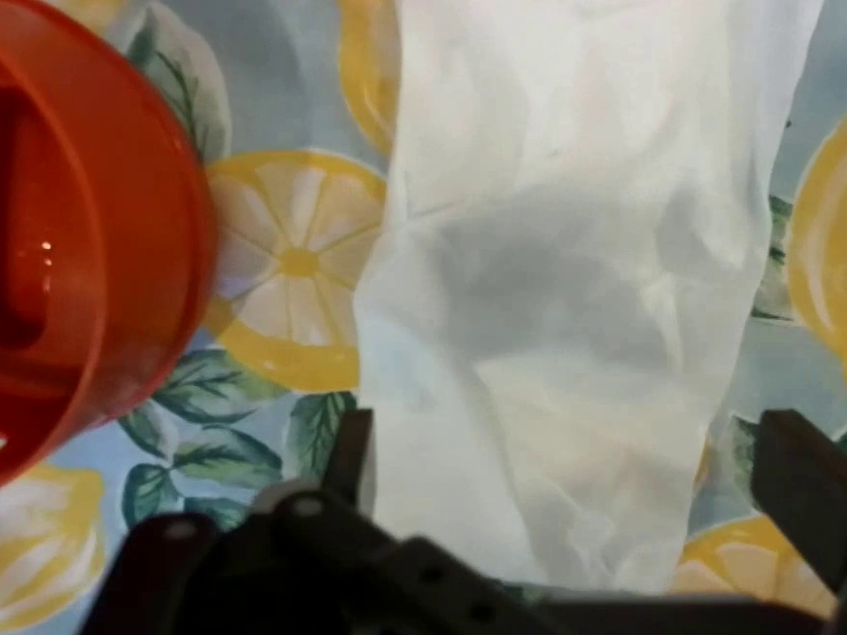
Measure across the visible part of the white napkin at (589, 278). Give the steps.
Physical size ≈ 9.9 cm
Edge pixels: (377, 247), (750, 302)
Size in the image = √((750 − 377)² + (302 − 247)²) = 377 px
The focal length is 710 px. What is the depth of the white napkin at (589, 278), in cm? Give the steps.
Distance from the camera = focal length × physical size ÷ size in the image = 710 × 9.9 ÷ 377 = 18.6 cm
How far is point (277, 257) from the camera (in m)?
0.21
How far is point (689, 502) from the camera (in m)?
0.20
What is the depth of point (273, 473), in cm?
23.3
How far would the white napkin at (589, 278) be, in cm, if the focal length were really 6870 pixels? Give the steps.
Distance from the camera = focal length × physical size ÷ size in the image = 6870 × 9.9 ÷ 377 = 180.4 cm
